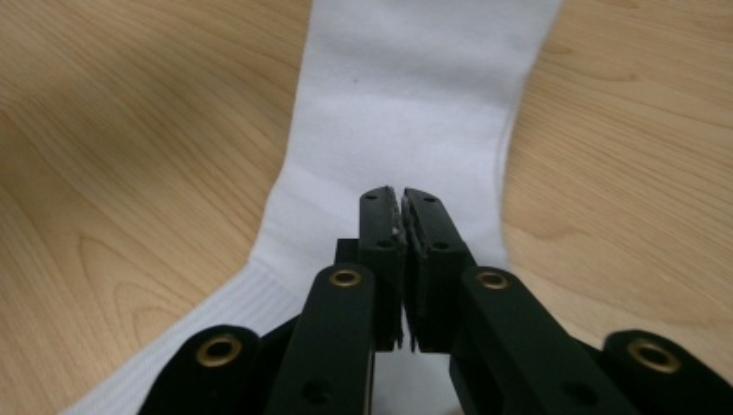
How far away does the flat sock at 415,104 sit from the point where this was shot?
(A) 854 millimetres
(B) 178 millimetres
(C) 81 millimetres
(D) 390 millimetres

B

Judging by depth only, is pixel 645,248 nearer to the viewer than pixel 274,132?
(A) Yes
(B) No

A

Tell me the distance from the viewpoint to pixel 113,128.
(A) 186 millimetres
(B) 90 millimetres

A

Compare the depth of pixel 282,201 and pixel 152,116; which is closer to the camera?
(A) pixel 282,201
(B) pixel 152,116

A

